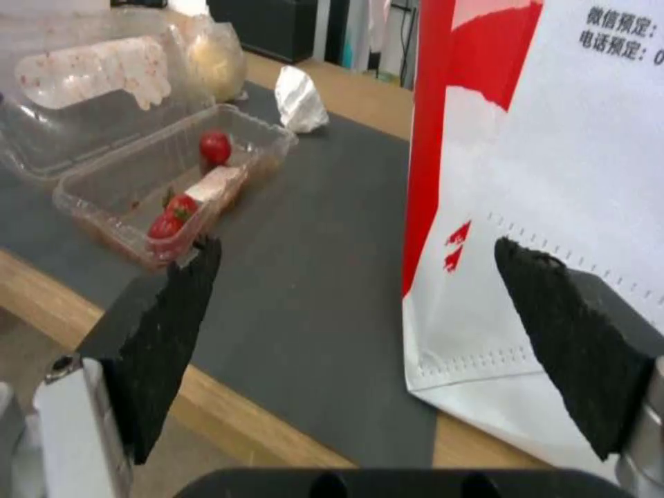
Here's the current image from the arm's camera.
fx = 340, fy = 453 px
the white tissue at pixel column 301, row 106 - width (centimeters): 5.1
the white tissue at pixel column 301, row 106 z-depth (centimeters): 41.7
